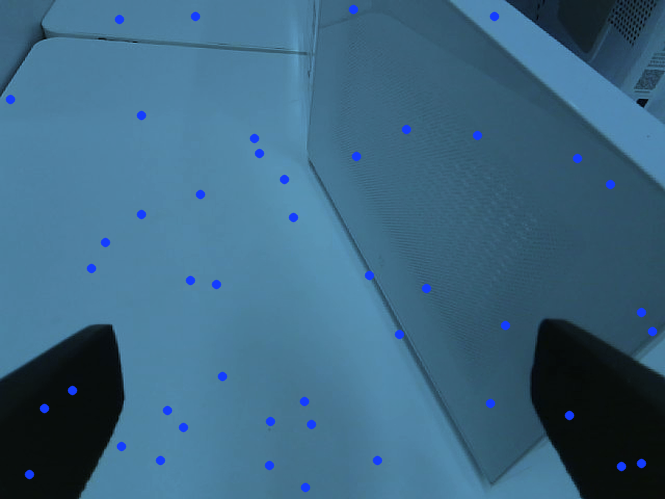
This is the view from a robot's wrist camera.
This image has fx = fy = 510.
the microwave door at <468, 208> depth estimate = 11.4 inches.
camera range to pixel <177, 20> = 28.3 inches.
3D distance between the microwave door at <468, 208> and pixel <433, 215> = 1.5 inches.
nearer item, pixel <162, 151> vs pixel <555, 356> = Pixel <555, 356>.
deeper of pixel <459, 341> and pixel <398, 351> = Pixel <398, 351>.
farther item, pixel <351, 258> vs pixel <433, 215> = Pixel <351, 258>.
